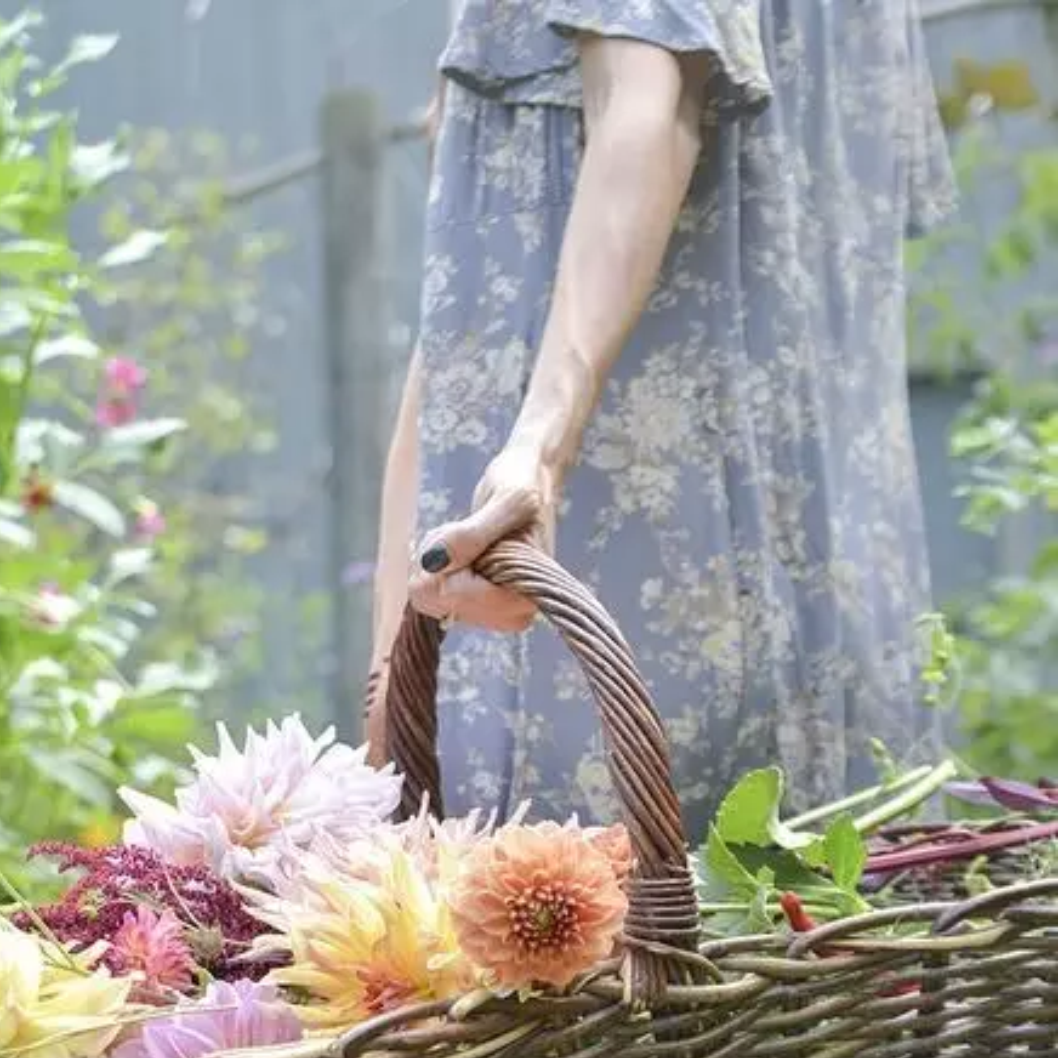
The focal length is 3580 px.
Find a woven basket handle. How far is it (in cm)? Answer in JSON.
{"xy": [622, 731], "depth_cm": 183.2}
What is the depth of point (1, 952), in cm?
181.6
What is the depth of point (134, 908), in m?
1.93
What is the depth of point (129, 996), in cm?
188.0
